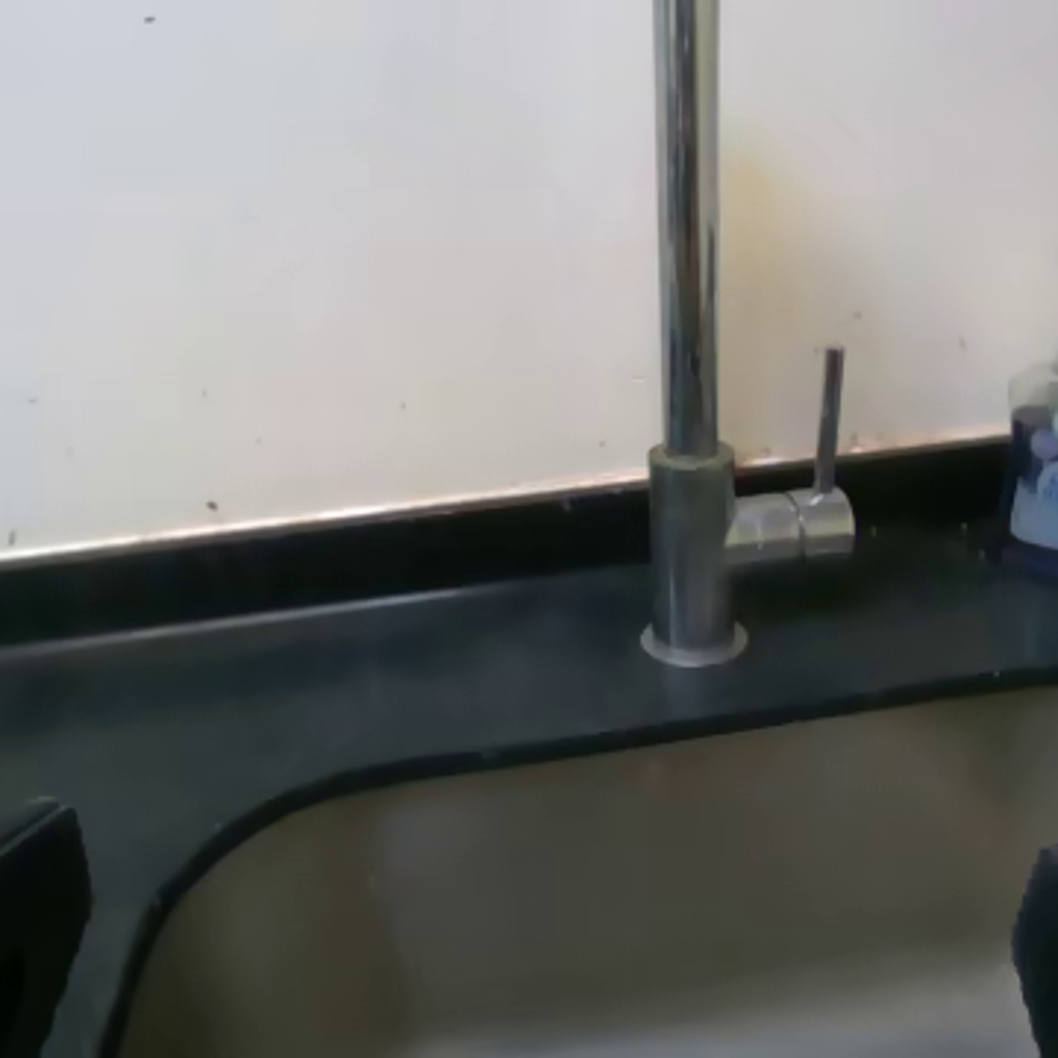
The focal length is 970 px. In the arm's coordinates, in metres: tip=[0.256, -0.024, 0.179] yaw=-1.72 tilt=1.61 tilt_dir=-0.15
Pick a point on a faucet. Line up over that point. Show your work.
Faucet: pixel (715, 530)
Where the gripper would land: below the image
Gap right in the image ≈ 0.050 m
Gap up in the image ≈ 0.311 m
Image right, in the arm's axes = (cos(yaw), sin(yaw)) = (cos(-1.72), sin(-1.72)) = (-0.149, -0.989)
Image up, in the arm's axes = (-sin(yaw), cos(yaw)) = (0.989, -0.149)
Move = gap right * image right + gap up * image up = 0.050 * (-0.149, -0.989) + 0.311 * (0.989, -0.149) = (0.300, -0.096) m
Target = tip + move = (0.256, -0.024) + (0.300, -0.096) = (0.556, -0.120) m
Distance to move = sqrt(0.300^2 + (-0.096)^2) = 0.315 m
Lined up before the move (within 0.02 m)? 0.315 >= 0.02, so no
